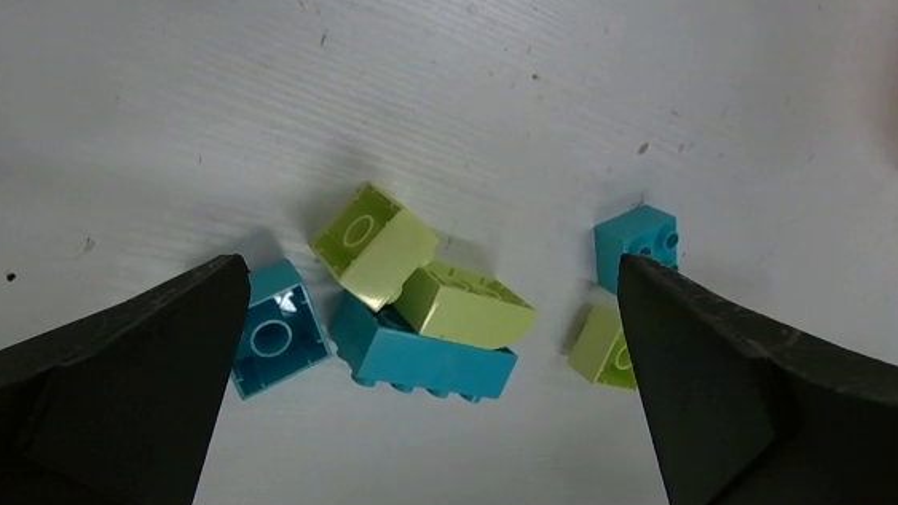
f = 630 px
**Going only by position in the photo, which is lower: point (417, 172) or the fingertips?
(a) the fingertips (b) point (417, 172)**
a

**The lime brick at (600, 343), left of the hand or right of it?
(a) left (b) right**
b

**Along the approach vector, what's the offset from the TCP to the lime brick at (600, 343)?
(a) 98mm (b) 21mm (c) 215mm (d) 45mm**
d

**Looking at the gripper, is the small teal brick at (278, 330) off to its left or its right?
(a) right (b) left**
b

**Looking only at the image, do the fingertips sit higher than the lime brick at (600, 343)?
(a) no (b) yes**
b

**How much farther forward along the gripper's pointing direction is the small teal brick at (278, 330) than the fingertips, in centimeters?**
1.4cm

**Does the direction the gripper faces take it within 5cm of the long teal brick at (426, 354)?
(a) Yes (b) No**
b

